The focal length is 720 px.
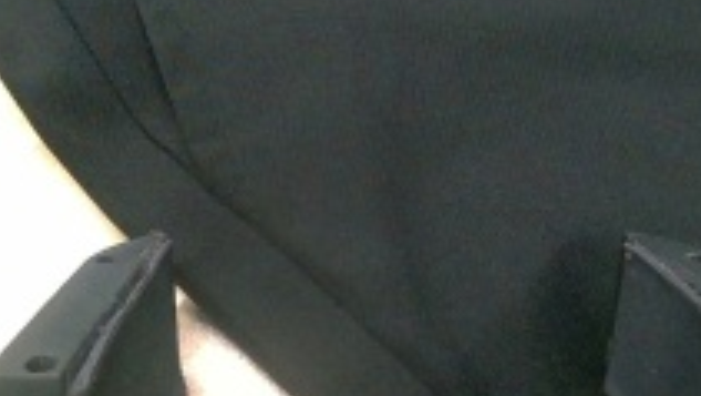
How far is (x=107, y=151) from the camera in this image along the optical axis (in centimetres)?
12.7

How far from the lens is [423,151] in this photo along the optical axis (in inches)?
5.08

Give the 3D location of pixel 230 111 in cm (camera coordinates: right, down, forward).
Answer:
(-2.2, -1.6, 13.3)

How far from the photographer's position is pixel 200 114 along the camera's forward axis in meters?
0.133

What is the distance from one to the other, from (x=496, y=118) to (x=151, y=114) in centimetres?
6.4

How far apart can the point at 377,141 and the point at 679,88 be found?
0.061m

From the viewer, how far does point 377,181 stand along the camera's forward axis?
123 millimetres

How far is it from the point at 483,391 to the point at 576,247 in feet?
0.099

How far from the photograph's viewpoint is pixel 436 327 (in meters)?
0.109

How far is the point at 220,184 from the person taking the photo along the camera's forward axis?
0.398 ft

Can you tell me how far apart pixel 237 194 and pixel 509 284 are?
0.046 m

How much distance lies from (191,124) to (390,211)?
0.133 ft

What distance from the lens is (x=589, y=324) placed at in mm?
110

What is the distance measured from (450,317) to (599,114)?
54mm

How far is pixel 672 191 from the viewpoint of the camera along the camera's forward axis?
12.7 cm

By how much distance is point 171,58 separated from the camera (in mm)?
145

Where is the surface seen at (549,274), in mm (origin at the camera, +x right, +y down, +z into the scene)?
(31, 12, 114)

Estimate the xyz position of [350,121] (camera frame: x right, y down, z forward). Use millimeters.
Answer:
(0, -14, 132)
